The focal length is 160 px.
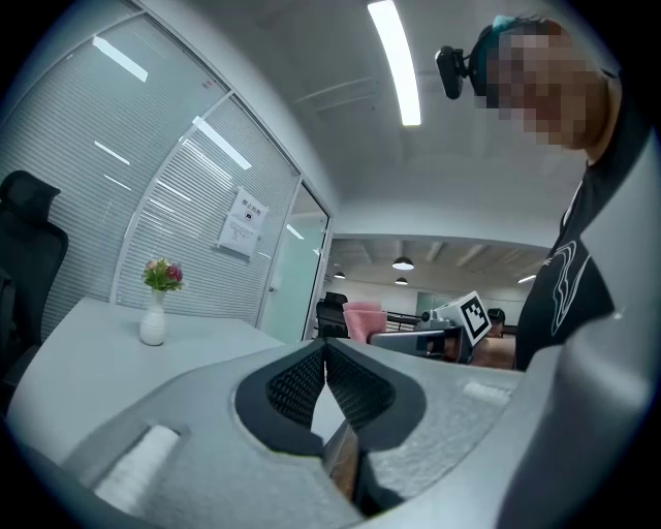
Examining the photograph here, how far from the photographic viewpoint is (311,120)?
71.38 inches

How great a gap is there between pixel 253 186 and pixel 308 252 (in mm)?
1243

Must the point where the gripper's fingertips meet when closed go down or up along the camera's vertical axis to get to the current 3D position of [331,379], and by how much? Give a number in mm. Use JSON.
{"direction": "down", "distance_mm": 30}

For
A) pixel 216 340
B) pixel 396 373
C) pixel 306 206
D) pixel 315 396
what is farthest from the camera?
pixel 306 206

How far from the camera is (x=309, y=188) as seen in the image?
2.026 meters

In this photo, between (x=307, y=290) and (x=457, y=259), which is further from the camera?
(x=457, y=259)

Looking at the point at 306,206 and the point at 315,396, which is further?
the point at 306,206

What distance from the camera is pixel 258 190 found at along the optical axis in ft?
4.149

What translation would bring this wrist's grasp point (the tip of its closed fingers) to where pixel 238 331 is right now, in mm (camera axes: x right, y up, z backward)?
(-578, -372, -731)

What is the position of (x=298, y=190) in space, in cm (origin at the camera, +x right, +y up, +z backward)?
(-40.7, 95.0, -191.9)

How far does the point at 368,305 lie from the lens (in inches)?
8.16

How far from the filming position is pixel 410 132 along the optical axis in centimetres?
195.8

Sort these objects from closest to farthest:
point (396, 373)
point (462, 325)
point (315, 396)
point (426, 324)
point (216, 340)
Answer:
point (396, 373) → point (315, 396) → point (462, 325) → point (426, 324) → point (216, 340)

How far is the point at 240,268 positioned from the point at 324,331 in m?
1.341

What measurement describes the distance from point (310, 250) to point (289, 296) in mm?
760

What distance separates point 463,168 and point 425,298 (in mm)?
3774

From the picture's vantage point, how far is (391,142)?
7.139 ft

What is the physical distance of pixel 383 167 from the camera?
2776mm

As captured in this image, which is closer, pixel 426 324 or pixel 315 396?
pixel 315 396

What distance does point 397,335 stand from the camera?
0.177 meters

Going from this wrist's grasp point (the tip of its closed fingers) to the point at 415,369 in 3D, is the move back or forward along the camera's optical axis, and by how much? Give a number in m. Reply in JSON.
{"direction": "back", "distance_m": 0.048}

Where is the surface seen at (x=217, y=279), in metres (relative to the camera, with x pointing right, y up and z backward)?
(-0.824, -0.122, -0.995)

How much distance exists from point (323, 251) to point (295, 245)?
0.676 m

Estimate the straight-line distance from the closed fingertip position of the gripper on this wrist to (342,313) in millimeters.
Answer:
2139

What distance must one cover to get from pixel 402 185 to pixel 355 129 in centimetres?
126.2

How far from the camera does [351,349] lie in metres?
0.088

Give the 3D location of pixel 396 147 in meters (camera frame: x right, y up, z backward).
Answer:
(1.159, 2.033, -2.248)
